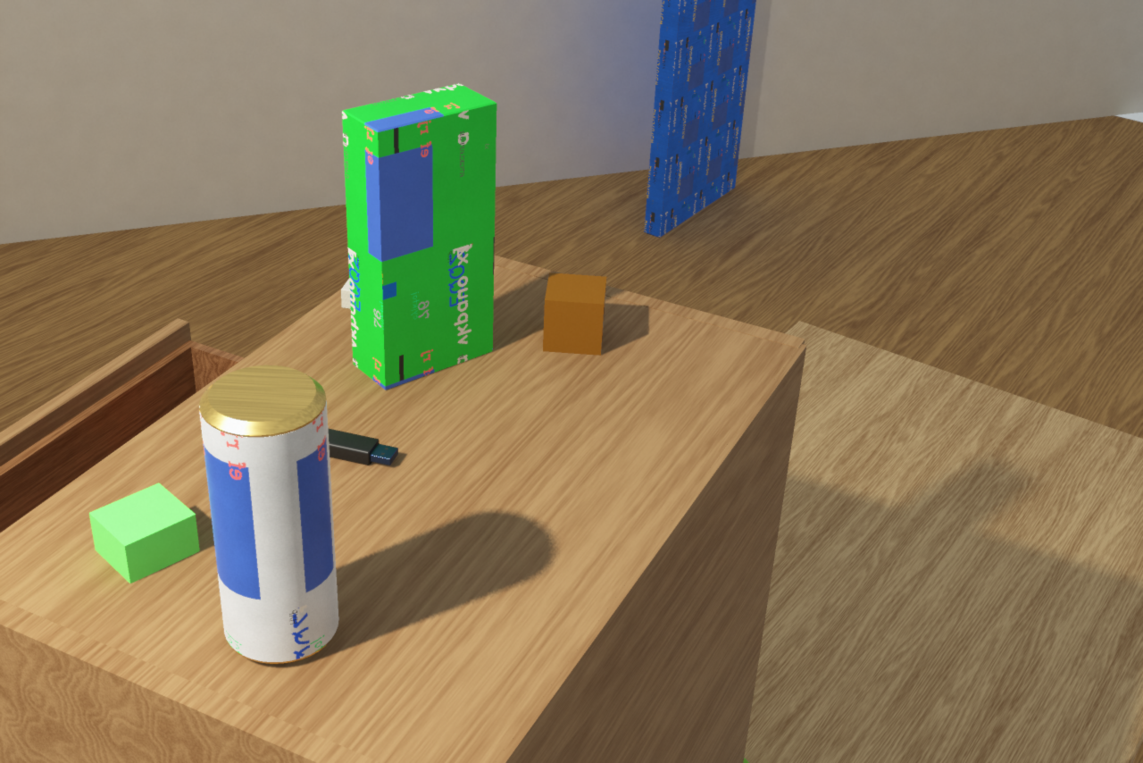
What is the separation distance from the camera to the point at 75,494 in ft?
2.486

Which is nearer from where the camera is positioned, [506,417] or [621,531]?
[621,531]

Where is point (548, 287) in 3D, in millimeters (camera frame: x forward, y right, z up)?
(901, -14, 60)

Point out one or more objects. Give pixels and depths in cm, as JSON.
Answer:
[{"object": "block", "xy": [145, 532], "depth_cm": 69.6}, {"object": "plug", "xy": [359, 448], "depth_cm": 78.8}]

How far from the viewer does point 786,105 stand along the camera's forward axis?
442.3 cm

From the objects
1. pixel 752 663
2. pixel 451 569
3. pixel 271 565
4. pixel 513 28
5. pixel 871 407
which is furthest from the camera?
pixel 513 28

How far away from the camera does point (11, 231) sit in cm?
374.6

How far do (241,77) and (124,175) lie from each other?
1.337ft

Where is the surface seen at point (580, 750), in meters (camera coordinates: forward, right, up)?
(0.709, 0.005, -0.184)

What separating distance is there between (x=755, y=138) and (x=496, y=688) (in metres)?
3.947

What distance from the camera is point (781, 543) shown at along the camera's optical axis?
1643mm

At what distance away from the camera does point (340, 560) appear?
721 mm

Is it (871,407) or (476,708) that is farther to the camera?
(871,407)

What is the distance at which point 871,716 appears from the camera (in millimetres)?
1413

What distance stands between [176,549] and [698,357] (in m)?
0.355

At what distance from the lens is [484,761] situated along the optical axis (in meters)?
0.611

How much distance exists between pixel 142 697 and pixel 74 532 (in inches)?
4.91

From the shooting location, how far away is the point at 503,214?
404.0 centimetres
